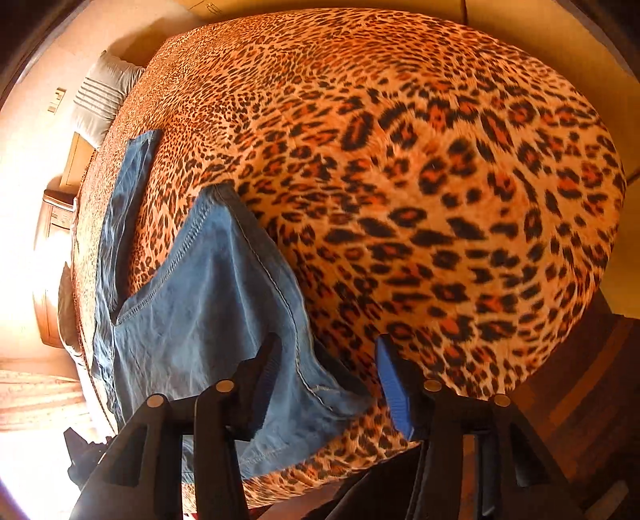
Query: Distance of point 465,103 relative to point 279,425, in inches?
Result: around 10.1 inches
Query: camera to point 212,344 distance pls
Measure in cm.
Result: around 17.0 centimeters
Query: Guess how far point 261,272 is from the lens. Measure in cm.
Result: around 14.7 centimeters
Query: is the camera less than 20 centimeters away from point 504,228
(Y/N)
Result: Y
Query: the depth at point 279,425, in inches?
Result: around 5.7 inches
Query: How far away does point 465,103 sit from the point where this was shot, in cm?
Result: around 11.8 centimeters
